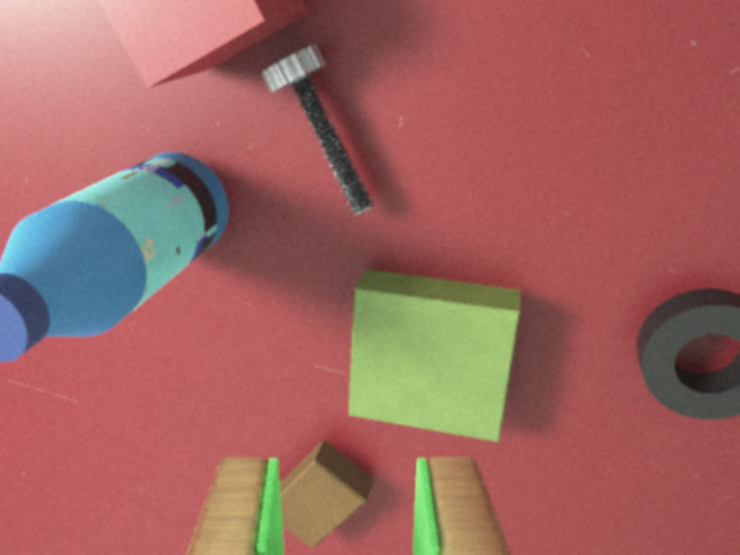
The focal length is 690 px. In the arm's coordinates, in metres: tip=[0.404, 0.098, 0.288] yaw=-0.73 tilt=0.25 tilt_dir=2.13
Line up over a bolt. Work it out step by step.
Bolt: at (327, 137)
Spot straight below the gripper: (469, 161)
Offset right in the image: about -0.065 m
Offset up in the image: about 0.013 m
Image right, in the arm's axes = (cos(yaw), sin(yaw)) = (cos(-0.73), sin(-0.73)) = (0.745, -0.667)
Image up, in the arm's axes = (-sin(yaw), cos(yaw)) = (0.667, 0.745)
Move = offset right * image right + offset up * image up = -0.065 * (0.745, -0.667) + 0.013 * (0.667, 0.745) = (-0.040, 0.053) m
Goal = tip + move = (0.404, 0.098) + (-0.040, 0.053) = (0.364, 0.151) m
Distance to move = sqrt((-0.040)^2 + 0.053^2) = 0.066 m
Lined up before moving (within 0.02 m)? 0.066 >= 0.02, so no
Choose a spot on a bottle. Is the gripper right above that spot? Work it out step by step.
Bottle: at (94, 256)
Spot straight below the gripper: (469, 161)
Offset right in the image: about -0.135 m
Offset up in the image: about -0.017 m
Image right, in the arm's axes = (cos(yaw), sin(yaw)) = (cos(-0.73), sin(-0.73)) = (0.745, -0.667)
Image up, in the arm's axes = (-sin(yaw), cos(yaw)) = (0.667, 0.745)
Move = offset right * image right + offset up * image up = -0.135 * (0.745, -0.667) + (-0.017) * (0.667, 0.745) = (-0.112, 0.077) m
Goal = tip + move = (0.404, 0.098) + (-0.112, 0.077) = (0.292, 0.175) m
Distance to move = sqrt((-0.112)^2 + 0.077^2) = 0.136 m
Lined up (within 0.02 m)? 0.136 >= 0.02, so no
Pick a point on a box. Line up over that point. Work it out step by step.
Box: at (432, 353)
Spot straight below the gripper: (469, 161)
Offset right in the image: about -0.011 m
Offset up in the image: about -0.091 m
Image right, in the arm's axes = (cos(yaw), sin(yaw)) = (cos(-0.73), sin(-0.73)) = (0.745, -0.667)
Image up, in the arm's axes = (-sin(yaw), cos(yaw)) = (0.667, 0.745)
Move = offset right * image right + offset up * image up = -0.011 * (0.745, -0.667) + (-0.091) * (0.667, 0.745) = (-0.069, -0.060) m
Goal = tip + move = (0.404, 0.098) + (-0.069, -0.060) = (0.335, 0.038) m
Distance to move = sqrt((-0.069)^2 + (-0.060)^2) = 0.091 m
Lined up before moving (within 0.02 m)? 0.091 >= 0.02, so no
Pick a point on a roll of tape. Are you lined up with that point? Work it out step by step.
Roll of tape: at (672, 334)
Spot straight below the gripper: (469, 161)
Offset right in the image: about 0.099 m
Offset up in the image: about -0.071 m
Image right, in the arm's axes = (cos(yaw), sin(yaw)) = (cos(-0.73), sin(-0.73)) = (0.745, -0.667)
Image up, in the arm's axes = (-sin(yaw), cos(yaw)) = (0.667, 0.745)
Move = offset right * image right + offset up * image up = 0.099 * (0.745, -0.667) + (-0.071) * (0.667, 0.745) = (0.026, -0.119) m
Goal = tip + move = (0.404, 0.098) + (0.026, -0.119) = (0.430, -0.021) m
Distance to move = sqrt(0.026^2 + (-0.119)^2) = 0.122 m
Lined up (within 0.02 m)? 0.122 >= 0.02, so no
